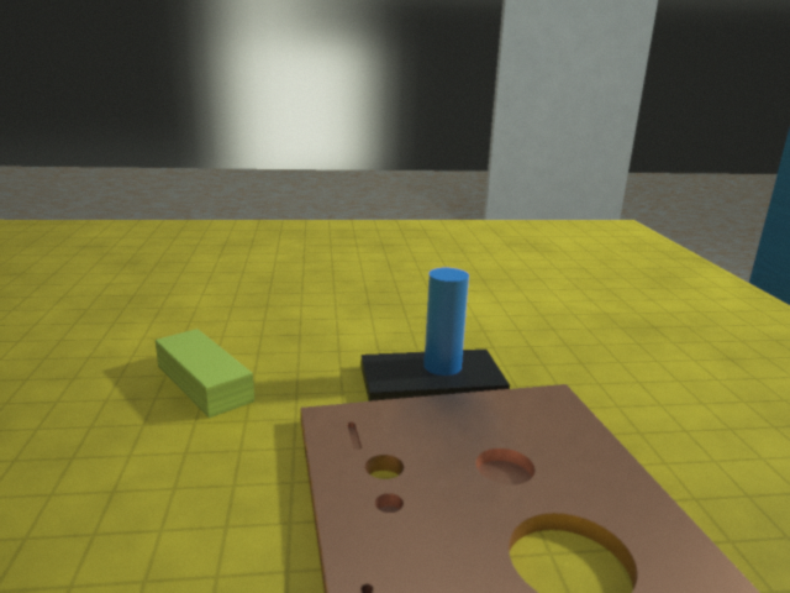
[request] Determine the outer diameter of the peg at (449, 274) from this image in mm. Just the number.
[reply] 23
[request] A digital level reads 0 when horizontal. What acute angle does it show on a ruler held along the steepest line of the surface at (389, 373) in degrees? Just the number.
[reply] 0
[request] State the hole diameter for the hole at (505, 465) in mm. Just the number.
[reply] 27
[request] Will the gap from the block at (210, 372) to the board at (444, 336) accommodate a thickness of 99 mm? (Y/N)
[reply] N
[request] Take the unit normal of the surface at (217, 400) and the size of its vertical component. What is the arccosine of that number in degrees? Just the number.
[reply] 90
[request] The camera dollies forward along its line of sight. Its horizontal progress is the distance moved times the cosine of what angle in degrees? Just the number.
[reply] 22
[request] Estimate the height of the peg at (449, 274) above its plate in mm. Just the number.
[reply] 60
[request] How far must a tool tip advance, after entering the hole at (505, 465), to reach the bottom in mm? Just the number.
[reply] 7
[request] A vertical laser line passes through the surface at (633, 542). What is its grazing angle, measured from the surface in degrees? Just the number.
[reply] 89
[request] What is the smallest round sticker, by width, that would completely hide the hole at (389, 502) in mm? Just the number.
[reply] 12
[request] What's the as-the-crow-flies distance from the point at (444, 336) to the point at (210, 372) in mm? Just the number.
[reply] 134
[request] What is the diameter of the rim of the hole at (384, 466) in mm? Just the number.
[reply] 18
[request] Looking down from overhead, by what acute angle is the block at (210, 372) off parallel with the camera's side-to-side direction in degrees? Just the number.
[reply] 50
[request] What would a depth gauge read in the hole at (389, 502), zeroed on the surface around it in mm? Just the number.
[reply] 7
